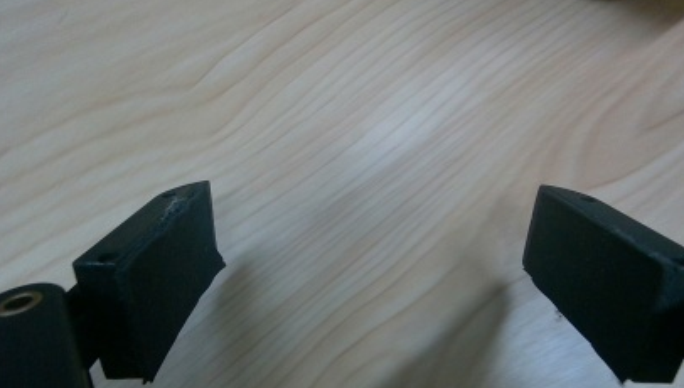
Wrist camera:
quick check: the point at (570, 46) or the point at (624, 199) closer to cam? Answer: The point at (624, 199)
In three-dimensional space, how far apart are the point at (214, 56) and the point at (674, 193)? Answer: 17.3 centimeters
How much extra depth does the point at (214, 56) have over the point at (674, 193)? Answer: 2.5 centimeters
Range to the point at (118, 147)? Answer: 12.7 centimeters
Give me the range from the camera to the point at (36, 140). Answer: 12.7 centimeters
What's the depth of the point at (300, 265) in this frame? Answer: 10.9 centimeters
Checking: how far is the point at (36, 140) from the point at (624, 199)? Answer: 20.3 centimeters
